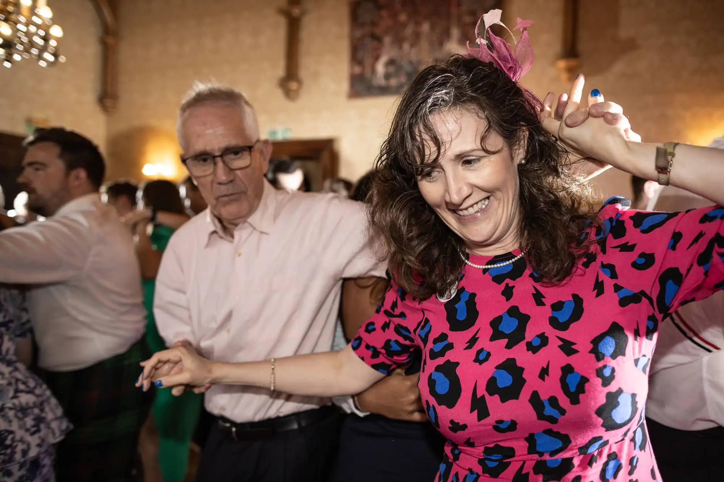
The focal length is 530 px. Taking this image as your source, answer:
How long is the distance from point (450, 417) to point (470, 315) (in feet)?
0.77

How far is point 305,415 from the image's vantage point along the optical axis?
1.89m

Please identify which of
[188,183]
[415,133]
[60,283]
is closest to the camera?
[415,133]

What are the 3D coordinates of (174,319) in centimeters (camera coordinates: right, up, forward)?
(-74, -31, 208)

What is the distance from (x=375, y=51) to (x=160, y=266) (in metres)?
6.51

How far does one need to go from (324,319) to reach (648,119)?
6.16 meters

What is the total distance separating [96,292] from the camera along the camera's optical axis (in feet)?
8.29

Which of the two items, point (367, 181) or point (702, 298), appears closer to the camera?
point (702, 298)

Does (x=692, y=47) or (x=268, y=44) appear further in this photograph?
(x=268, y=44)

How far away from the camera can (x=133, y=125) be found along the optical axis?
31.4 feet

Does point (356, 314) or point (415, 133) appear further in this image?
point (356, 314)

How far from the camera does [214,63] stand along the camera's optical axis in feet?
29.4

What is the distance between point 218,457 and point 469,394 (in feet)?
3.84

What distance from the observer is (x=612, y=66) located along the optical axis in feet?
22.0

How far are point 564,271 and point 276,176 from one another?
3262mm

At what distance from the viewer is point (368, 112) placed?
26.1 feet

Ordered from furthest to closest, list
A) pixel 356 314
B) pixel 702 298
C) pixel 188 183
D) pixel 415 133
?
pixel 188 183 > pixel 356 314 > pixel 415 133 > pixel 702 298

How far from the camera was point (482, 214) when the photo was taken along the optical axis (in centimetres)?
123

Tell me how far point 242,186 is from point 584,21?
21.2ft

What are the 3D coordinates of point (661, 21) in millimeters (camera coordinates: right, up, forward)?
(3658, 2682, 6492)

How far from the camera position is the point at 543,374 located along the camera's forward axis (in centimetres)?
110

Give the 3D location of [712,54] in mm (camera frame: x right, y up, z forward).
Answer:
(4170, 2222, 6316)

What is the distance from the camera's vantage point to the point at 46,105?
28.5ft
